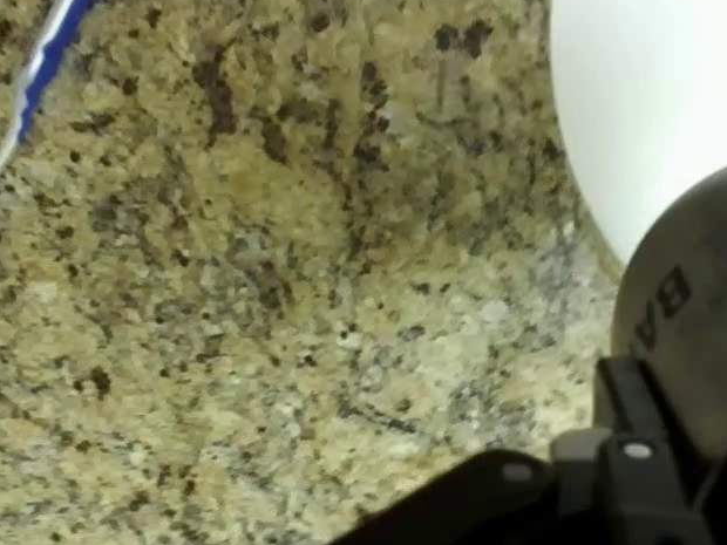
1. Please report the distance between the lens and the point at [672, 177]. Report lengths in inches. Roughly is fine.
13 in
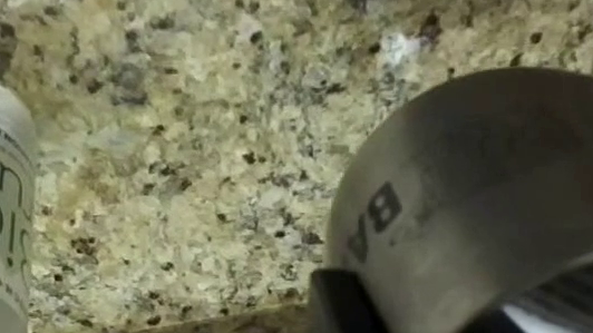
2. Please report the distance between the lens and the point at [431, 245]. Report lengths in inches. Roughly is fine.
6 in
